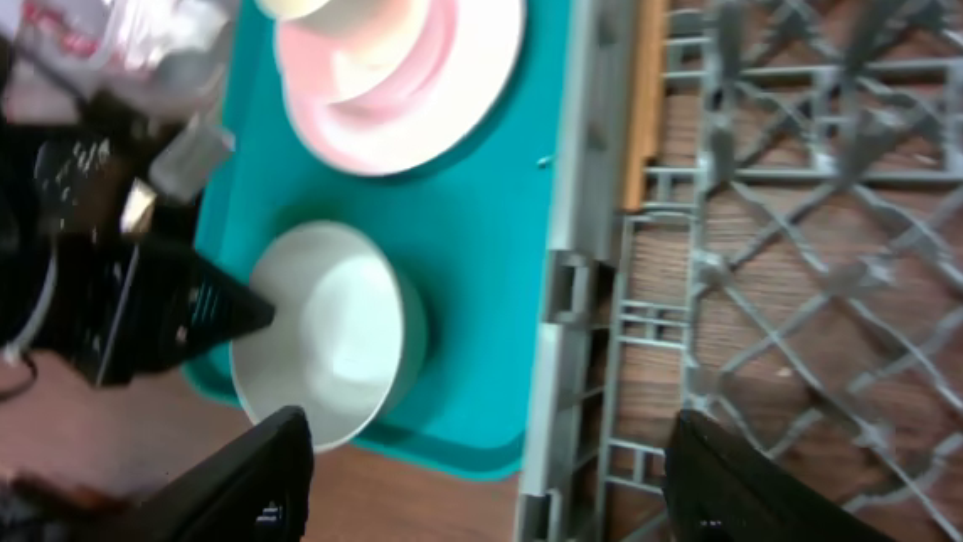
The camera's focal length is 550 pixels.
Where is the grey dish rack @ (856, 103) left-right relative to the gripper fingers, and how far?
[A] right: 0.176 m
[B] left: 0.176 m
Answer: [A]
Looking at this photo, what's the depth of the grey dish rack @ (856, 103)?
[A] 0.260 m
[B] 0.131 m
Answer: [A]
Left or right: which way must the jaws travel to line up with the large teal serving tray @ (452, 216)?
[A] right
[B] left
Answer: [B]
